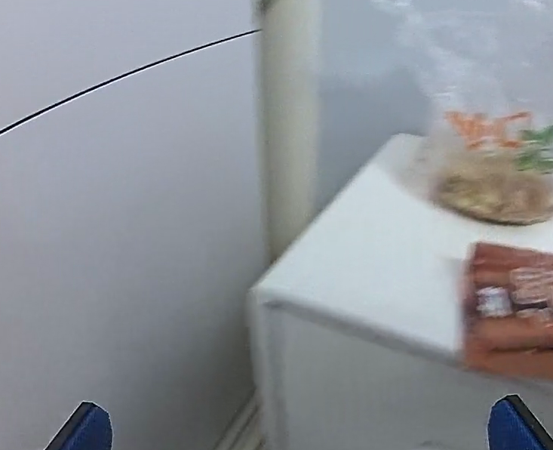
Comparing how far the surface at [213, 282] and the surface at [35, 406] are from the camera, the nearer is the surface at [35, 406].
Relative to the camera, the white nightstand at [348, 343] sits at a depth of 31.2 centimetres.
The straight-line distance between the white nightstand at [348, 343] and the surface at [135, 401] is 26.1 centimetres.
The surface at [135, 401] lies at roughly 44.7 centimetres from the camera.
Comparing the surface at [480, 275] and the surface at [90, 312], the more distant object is the surface at [90, 312].
